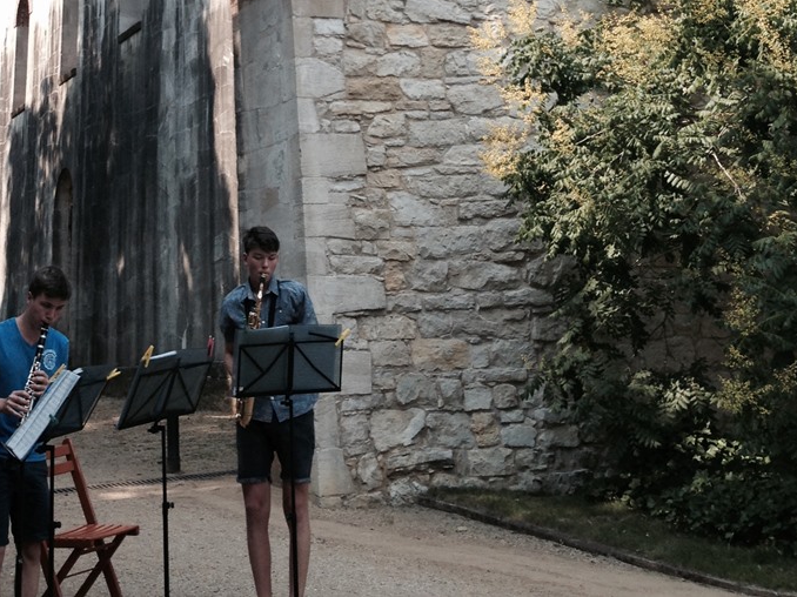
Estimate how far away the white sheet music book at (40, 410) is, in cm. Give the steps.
Opposite edges: (78, 368), (13, 457)
Physical size ≈ 43.4 cm
Apparent size = √((78 - 13)² + (457 - 368)²) = 110 px
Focal length ≈ 1220 px
Depth = focal length · physical size / apparent size = 1220 · 43.4 / 110 = 481.3 cm
